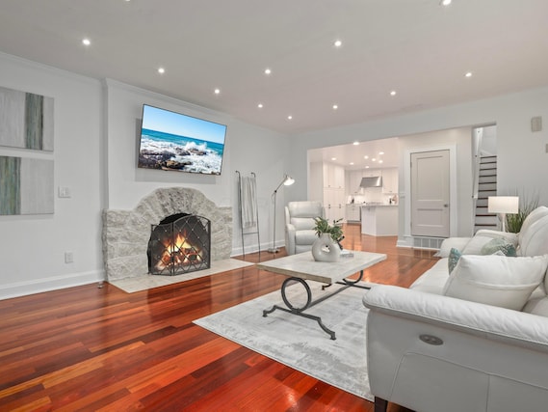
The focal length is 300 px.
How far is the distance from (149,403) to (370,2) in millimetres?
3173

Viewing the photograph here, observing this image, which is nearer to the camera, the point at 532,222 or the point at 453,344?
the point at 453,344

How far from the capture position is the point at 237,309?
2.93 m

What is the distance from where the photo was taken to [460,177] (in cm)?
636

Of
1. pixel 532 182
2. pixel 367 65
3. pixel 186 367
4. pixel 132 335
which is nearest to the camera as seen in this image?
pixel 186 367

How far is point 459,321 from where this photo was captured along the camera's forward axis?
4.04 feet

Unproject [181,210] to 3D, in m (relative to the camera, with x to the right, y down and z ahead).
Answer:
(-1.45, 0.07, 4.64)

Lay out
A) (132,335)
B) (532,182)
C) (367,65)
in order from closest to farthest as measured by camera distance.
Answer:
(132,335) < (367,65) < (532,182)

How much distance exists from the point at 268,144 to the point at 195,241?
2.90 m

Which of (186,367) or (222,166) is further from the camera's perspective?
(222,166)

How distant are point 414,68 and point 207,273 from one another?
12.5 ft

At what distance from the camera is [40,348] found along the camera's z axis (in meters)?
2.13

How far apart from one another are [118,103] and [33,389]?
3.43 meters

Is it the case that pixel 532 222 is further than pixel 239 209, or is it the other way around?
pixel 239 209

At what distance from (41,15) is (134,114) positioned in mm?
1677

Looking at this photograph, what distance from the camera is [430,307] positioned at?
4.27 feet

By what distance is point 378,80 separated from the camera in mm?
4057

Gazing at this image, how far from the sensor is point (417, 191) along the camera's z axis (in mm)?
6780

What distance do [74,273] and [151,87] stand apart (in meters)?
2.66

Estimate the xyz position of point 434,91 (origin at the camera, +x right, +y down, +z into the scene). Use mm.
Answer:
(2330, -1667, 4495)

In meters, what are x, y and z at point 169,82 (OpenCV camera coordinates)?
(-1.40, -1.66, 4.00)

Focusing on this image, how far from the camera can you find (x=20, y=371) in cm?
184

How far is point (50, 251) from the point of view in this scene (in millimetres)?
3482
